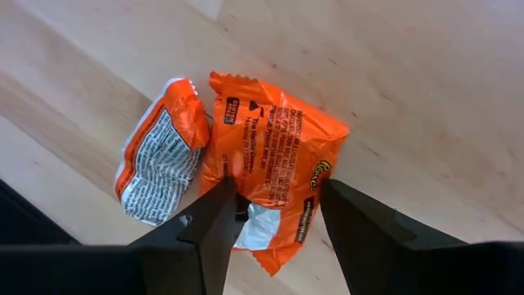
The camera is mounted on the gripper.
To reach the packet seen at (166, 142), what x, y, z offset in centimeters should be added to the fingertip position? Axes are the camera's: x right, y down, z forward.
(-4.6, -2.0, -1.0)

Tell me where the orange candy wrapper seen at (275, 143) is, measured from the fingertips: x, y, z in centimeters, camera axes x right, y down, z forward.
(-0.5, -1.9, -1.8)

